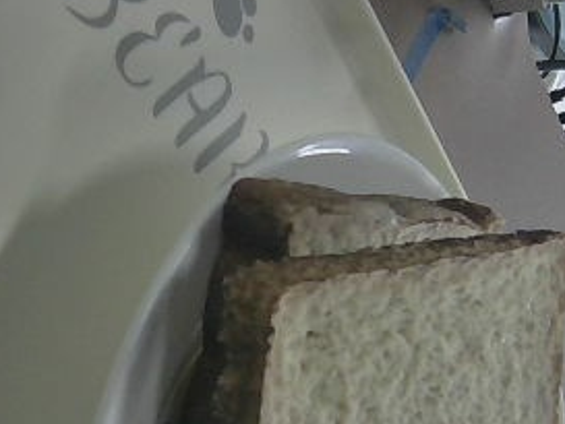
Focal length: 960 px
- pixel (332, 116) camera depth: 11 inches
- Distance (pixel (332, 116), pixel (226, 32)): 2 inches
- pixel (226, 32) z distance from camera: 9 inches
